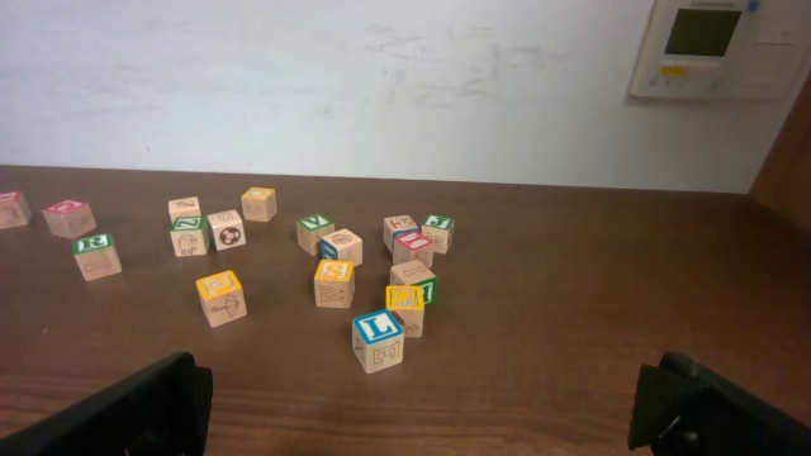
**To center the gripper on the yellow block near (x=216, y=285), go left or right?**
Left

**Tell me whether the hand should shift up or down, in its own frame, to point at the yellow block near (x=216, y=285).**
Down

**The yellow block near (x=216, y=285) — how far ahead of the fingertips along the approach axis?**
Around 21.5 cm

